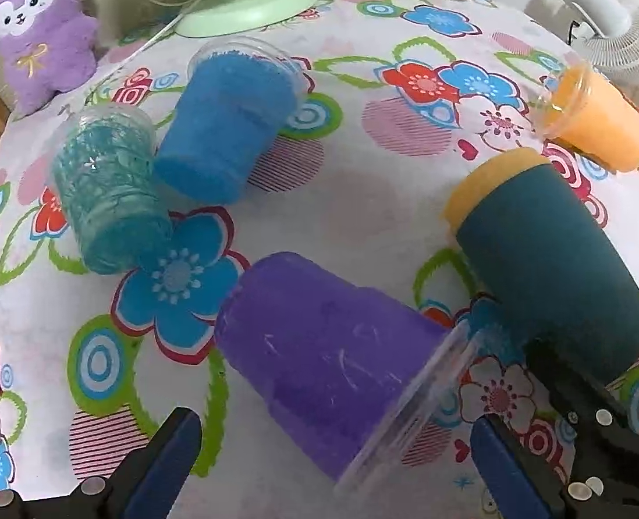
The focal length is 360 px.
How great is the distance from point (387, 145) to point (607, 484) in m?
0.21

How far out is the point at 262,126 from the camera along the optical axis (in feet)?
0.60

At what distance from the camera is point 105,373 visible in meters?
0.16

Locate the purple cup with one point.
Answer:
[330,361]

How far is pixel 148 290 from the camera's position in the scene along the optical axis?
0.18 metres

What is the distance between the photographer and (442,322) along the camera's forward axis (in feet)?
0.54

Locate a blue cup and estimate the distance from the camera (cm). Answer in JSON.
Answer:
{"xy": [226, 128], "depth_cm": 16.8}

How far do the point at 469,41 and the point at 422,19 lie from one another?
0.200 ft

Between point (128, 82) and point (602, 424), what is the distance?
438 millimetres

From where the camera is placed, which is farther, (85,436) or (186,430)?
(85,436)

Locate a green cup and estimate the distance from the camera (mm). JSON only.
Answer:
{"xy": [115, 192], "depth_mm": 151}

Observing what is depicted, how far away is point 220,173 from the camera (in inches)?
6.66

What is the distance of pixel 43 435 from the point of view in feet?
0.47

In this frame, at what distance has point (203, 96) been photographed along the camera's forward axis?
0.552 ft

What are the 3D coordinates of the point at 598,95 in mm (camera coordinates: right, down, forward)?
(180, -119, 165)

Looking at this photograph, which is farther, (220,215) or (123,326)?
(220,215)

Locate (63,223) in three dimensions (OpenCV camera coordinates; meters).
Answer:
(-0.189, -0.034, 0.216)

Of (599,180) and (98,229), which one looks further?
(599,180)

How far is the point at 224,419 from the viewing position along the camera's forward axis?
0.487 feet

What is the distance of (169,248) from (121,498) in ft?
0.51
